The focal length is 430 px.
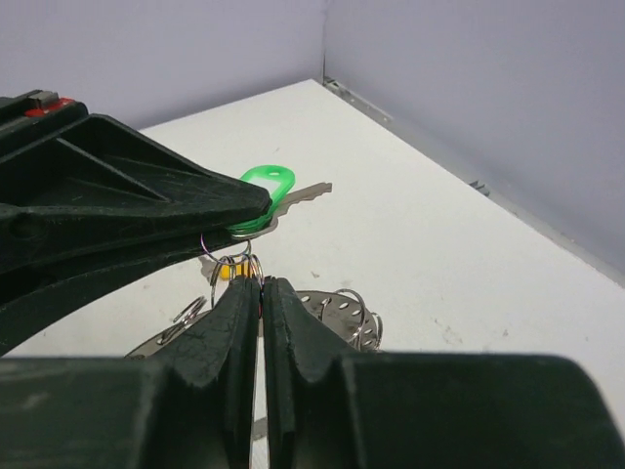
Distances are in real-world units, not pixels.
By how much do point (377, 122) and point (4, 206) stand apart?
0.704m

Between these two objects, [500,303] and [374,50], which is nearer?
[500,303]

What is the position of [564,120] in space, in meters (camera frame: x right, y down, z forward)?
(0.300, -0.136, 0.535)

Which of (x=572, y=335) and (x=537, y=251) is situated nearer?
(x=572, y=335)

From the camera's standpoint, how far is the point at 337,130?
0.738 metres

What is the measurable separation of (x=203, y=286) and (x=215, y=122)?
1.246 feet

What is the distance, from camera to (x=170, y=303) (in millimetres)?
462

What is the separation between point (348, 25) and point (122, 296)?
0.630m

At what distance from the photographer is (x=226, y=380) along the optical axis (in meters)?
0.075

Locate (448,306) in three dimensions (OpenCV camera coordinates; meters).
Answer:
(0.146, 0.078, 0.475)

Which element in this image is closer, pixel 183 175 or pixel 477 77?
pixel 183 175

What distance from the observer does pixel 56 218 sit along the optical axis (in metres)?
0.117

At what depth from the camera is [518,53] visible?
0.548 meters

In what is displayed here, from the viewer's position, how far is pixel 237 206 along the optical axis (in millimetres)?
146

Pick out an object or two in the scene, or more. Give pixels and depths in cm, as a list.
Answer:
- green key [270, 184]: 16.8 cm

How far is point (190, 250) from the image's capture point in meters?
0.147

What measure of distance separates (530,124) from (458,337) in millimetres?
308

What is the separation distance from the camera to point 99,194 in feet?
0.463
